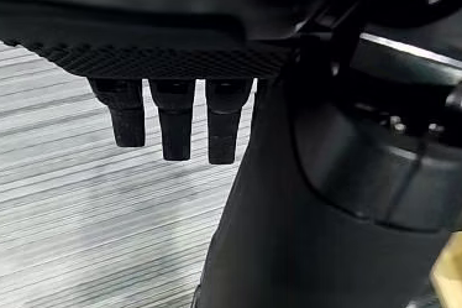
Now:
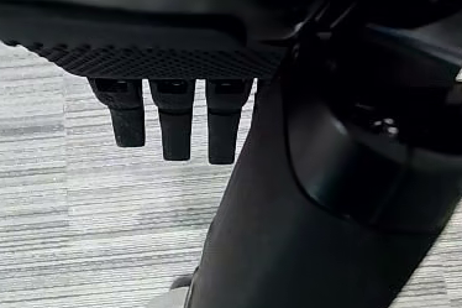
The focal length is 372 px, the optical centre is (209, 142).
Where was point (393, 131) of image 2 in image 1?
on the gripper
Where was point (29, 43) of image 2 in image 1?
on the gripper
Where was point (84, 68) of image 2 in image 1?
on the gripper
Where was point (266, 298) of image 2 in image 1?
on the gripper
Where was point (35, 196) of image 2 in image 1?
out of view
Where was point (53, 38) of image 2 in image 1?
on the gripper
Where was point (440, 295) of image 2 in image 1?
out of view
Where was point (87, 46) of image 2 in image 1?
on the gripper
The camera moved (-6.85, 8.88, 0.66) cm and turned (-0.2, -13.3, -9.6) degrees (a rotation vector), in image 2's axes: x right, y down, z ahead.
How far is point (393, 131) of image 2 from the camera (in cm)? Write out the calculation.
Same point in image 1: it moves with the camera, so can't triangulate
Estimated depth ≈ 4.7 cm
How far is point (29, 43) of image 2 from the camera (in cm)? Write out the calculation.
Same point in image 1: it moves with the camera, so can't triangulate
Estimated depth ≈ 6.4 cm
